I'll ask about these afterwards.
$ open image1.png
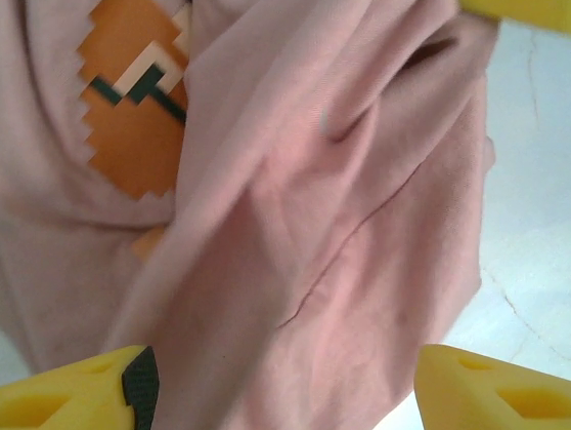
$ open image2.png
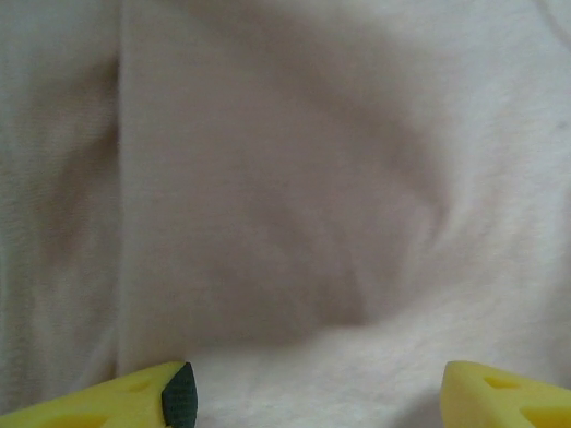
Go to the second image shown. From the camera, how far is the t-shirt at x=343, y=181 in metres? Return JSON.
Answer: {"estimate_m": 0.106}
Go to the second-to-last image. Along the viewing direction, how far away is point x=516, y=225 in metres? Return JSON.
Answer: {"estimate_m": 0.280}
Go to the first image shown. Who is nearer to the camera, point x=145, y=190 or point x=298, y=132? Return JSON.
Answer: {"estimate": "point x=298, y=132"}
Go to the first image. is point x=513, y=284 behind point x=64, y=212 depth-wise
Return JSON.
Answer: {"estimate": true}
